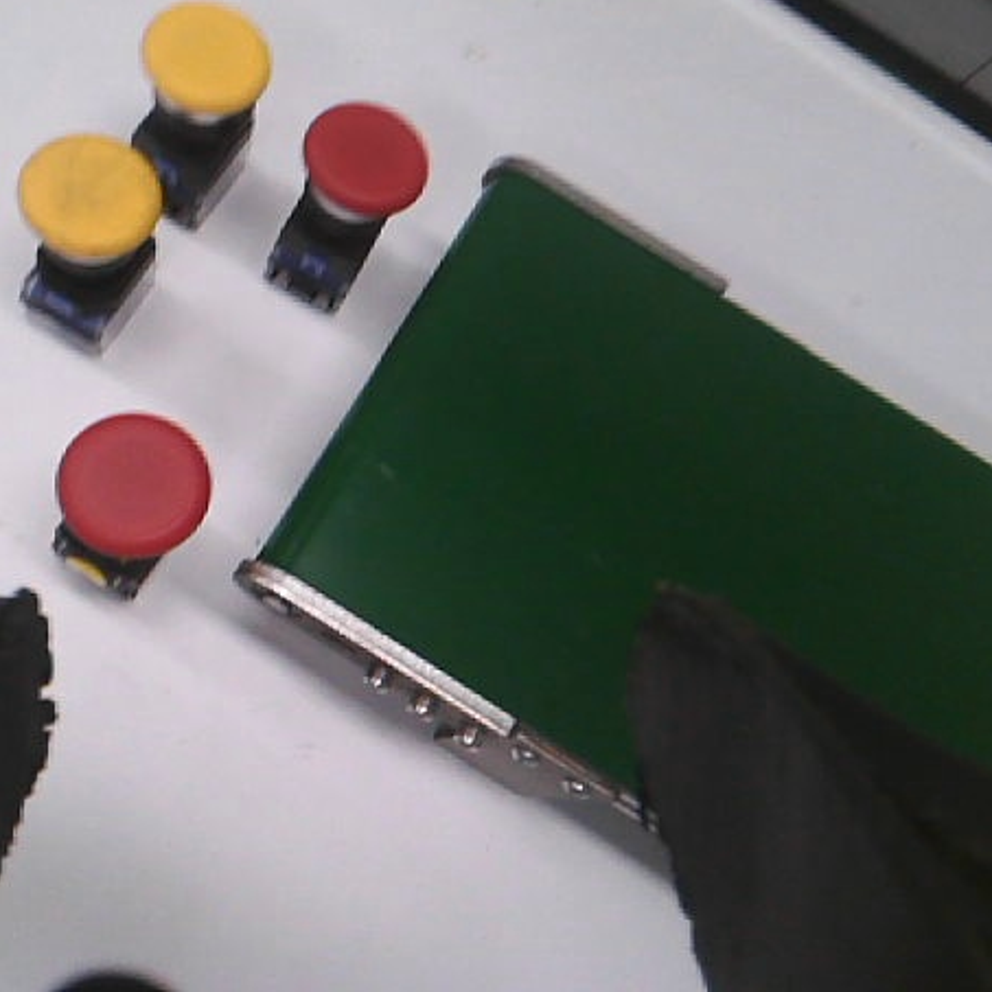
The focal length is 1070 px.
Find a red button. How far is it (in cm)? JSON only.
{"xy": [134, 476], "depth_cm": 27.0}
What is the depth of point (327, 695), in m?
0.341
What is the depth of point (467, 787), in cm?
34.2
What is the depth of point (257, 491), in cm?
35.4
